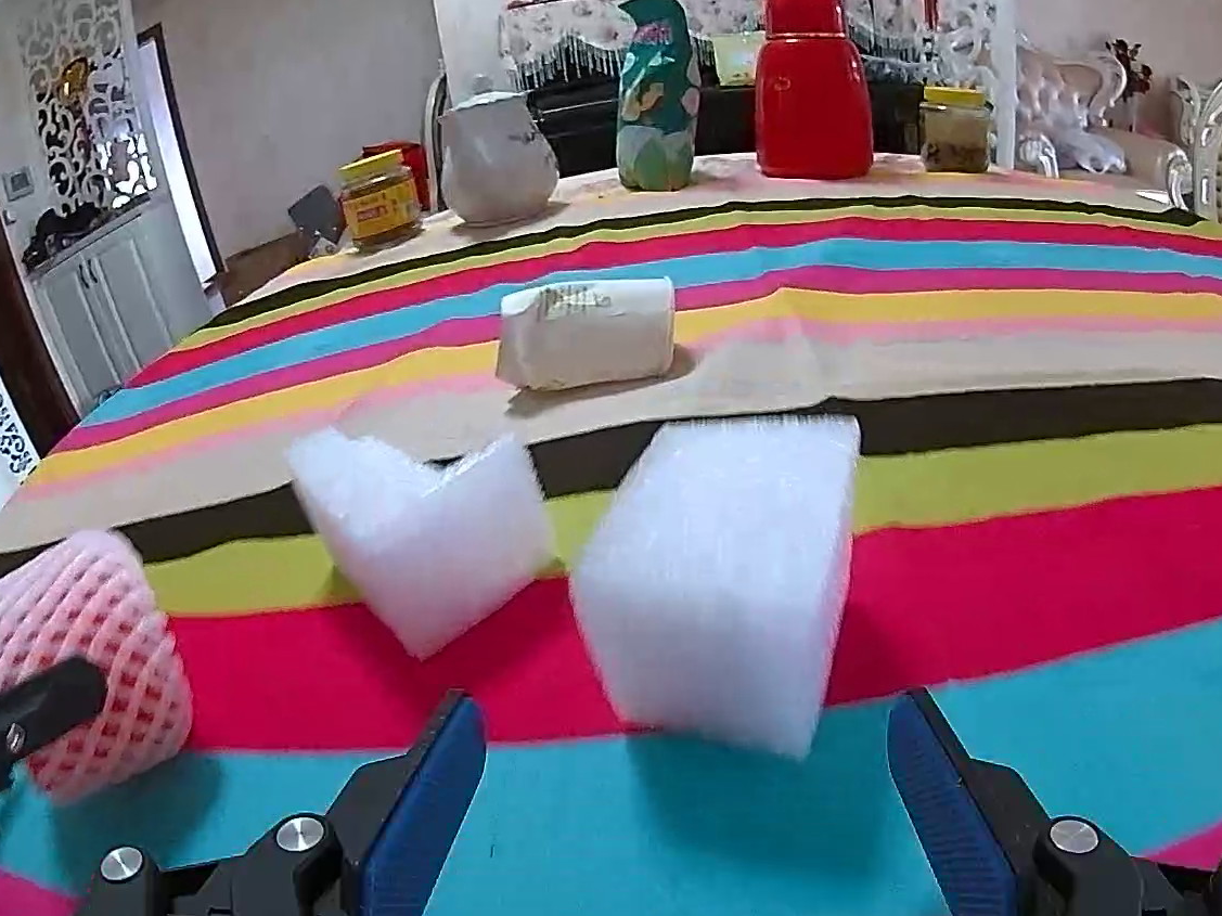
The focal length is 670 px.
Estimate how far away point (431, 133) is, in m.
2.199
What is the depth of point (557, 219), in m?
0.625
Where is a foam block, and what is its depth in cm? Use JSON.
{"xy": [714, 572], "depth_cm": 13.4}
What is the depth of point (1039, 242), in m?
0.471
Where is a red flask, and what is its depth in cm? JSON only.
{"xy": [810, 88], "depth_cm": 61.1}
